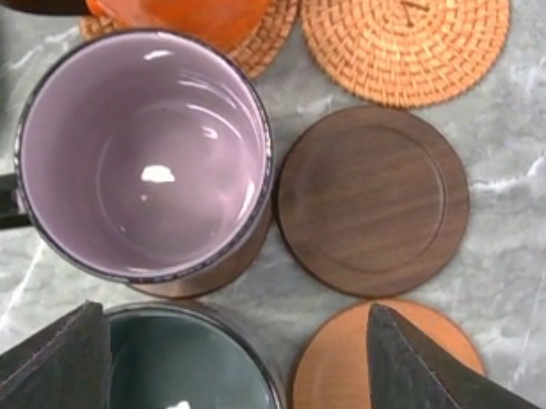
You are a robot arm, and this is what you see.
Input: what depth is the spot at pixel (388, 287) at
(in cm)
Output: Close to 32.1 cm.
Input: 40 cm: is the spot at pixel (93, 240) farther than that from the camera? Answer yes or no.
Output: No
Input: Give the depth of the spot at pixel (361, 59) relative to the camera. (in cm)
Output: I'd estimate 33.5 cm.
